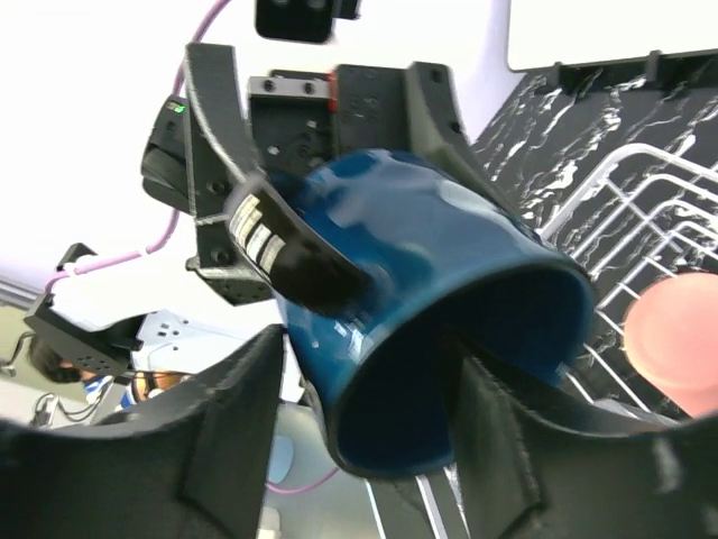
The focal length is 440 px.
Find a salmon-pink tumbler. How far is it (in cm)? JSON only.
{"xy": [671, 322], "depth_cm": 21.6}
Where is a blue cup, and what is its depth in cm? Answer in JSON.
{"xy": [447, 261], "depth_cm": 10.2}
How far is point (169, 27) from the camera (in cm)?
57.7
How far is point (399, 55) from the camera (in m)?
0.69
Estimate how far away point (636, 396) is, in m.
0.36
